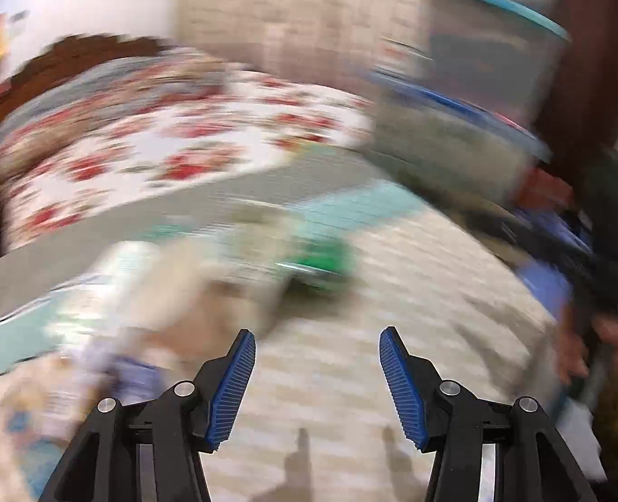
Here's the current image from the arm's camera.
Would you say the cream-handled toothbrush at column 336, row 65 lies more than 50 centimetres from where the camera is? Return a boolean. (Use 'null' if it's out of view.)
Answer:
null
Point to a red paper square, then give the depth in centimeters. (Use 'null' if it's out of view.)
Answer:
null
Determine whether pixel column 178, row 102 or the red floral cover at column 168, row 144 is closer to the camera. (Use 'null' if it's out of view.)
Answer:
red floral cover at column 168, row 144
